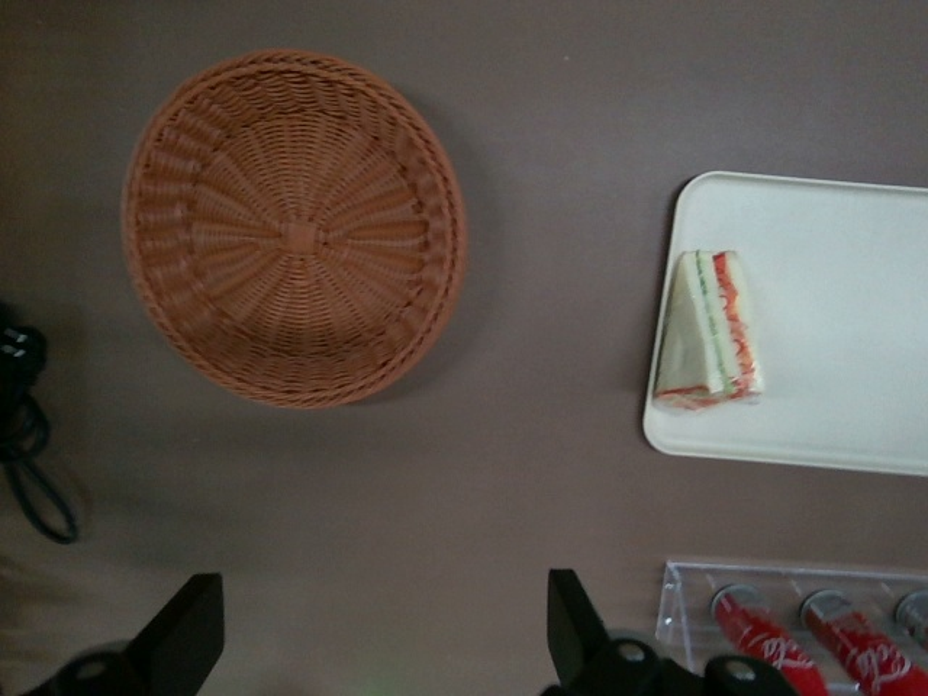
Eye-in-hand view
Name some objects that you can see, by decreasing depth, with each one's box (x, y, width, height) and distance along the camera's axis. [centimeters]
- clear plastic bin: [655, 561, 273, 135]; 58.4 cm
- red soda can: [710, 584, 118, 112]; 53.7 cm
- round wicker basket: [123, 51, 342, 356]; 51.8 cm
- white rectangular tray: [644, 173, 284, 303]; 51.5 cm
- red soda can: [800, 590, 128, 106]; 47.9 cm
- wrapped sandwich: [654, 251, 109, 158]; 44.9 cm

